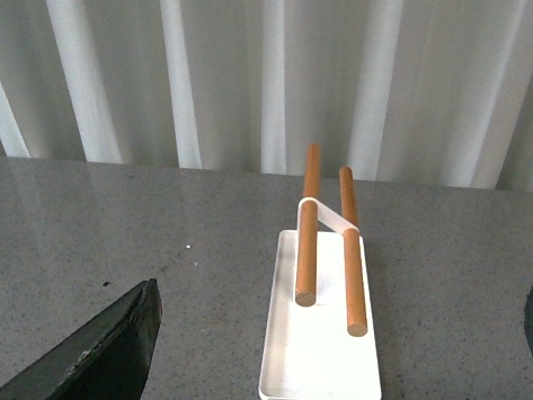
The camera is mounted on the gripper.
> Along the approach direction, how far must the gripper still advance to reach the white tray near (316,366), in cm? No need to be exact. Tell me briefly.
Approximately 21 centimetres.
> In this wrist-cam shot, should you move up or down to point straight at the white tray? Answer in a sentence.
Shift down.
